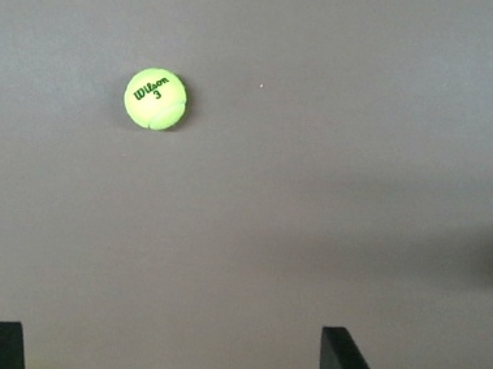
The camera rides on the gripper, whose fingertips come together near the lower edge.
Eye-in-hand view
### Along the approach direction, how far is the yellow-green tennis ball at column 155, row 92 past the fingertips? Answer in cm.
39.0 cm

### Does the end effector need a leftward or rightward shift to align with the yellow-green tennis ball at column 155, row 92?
left

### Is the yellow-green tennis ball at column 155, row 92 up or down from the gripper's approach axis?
up

